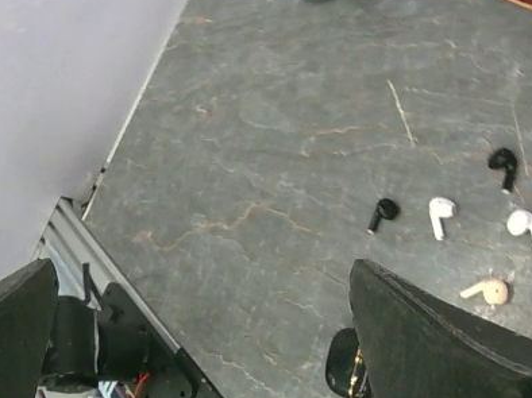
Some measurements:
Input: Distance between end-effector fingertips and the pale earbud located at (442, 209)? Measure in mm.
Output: around 301 millimetres
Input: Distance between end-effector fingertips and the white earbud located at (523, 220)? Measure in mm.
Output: around 294 millimetres
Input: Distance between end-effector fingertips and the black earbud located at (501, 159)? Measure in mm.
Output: around 310 millimetres
